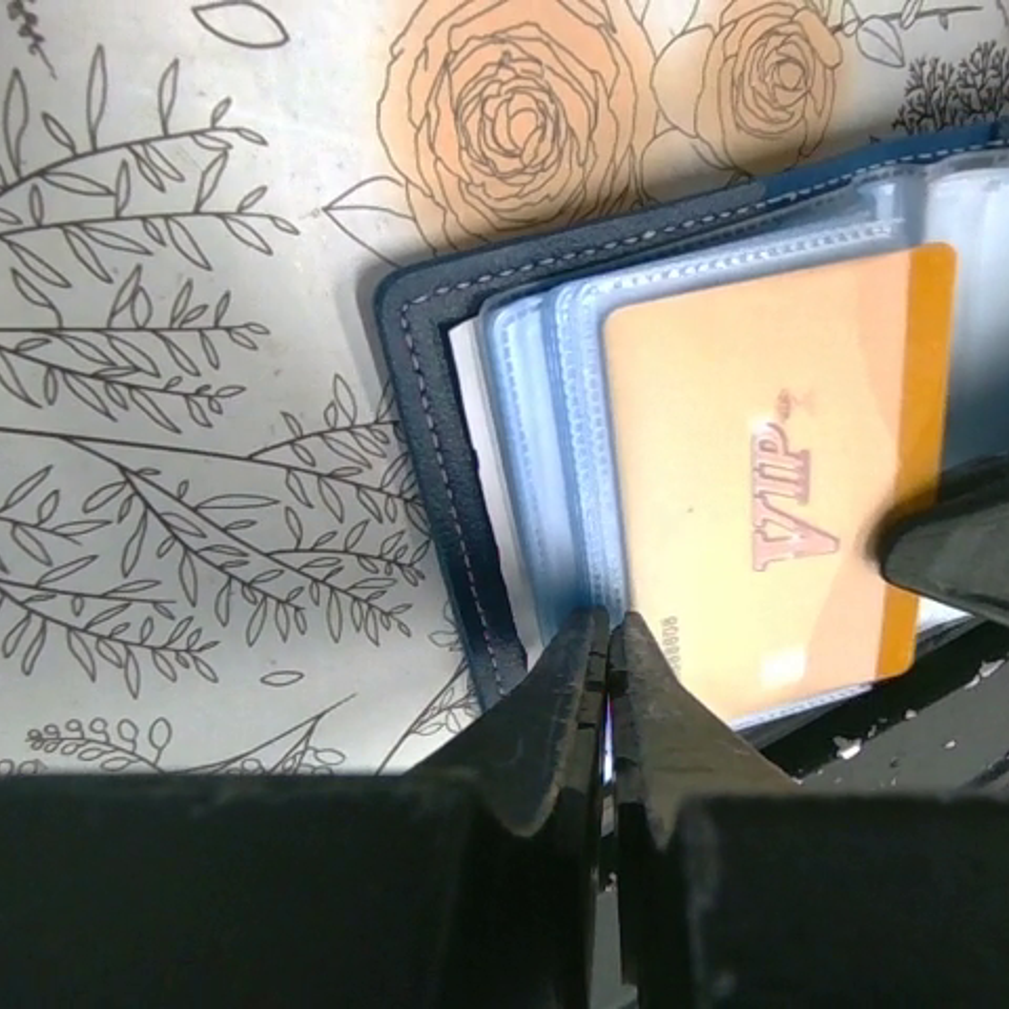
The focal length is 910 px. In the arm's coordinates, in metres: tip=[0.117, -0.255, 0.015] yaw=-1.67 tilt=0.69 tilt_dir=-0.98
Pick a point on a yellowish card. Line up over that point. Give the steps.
Yellowish card: at (778, 373)
Going straight down, the gripper lands at: (582, 607)
Error right in the image ≈ 0.023 m
Error up in the image ≈ 0.042 m
Image right, in the arm's axes = (cos(yaw), sin(yaw)) = (cos(-1.67), sin(-1.67)) = (-0.099, -0.995)
Image up, in the arm's axes = (-sin(yaw), cos(yaw)) = (0.995, -0.099)
Move = error right · image right + error up · image up = 0.023 · (-0.099, -0.995) + 0.042 · (0.995, -0.099) = (0.040, -0.027) m
Target = tip + move = (0.117, -0.255) + (0.040, -0.027) = (0.157, -0.282) m
Distance to move = √(0.040² + (-0.027)²) = 0.048 m
Lined up before the move (within 0.02 m)? 0.048 ≥ 0.02, so no
